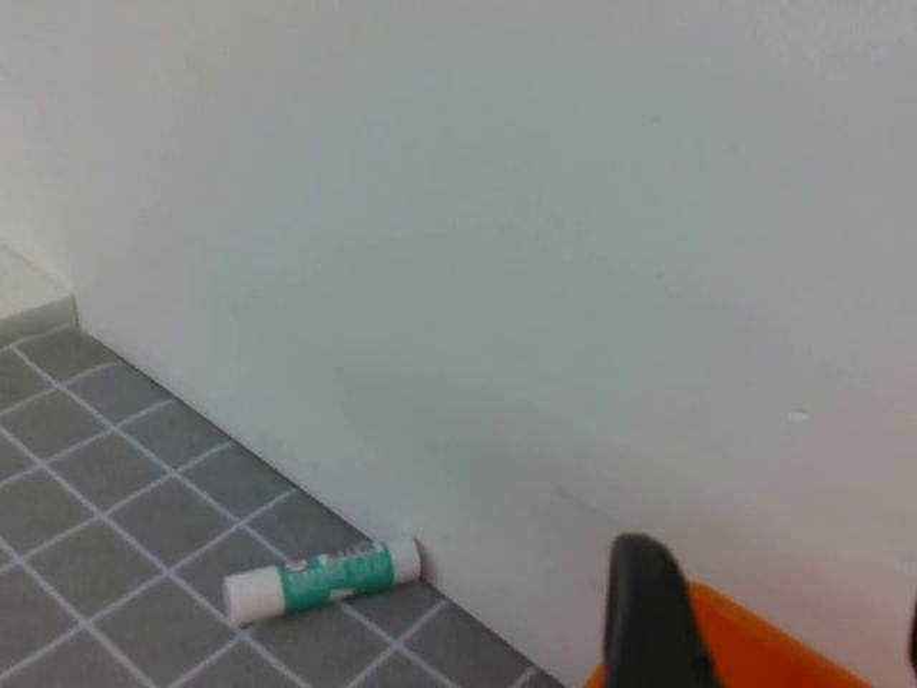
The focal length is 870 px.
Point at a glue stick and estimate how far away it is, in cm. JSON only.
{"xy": [323, 578], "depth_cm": 36.2}
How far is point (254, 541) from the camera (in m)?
0.377
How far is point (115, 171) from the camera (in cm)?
40.3
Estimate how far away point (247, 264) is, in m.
0.368
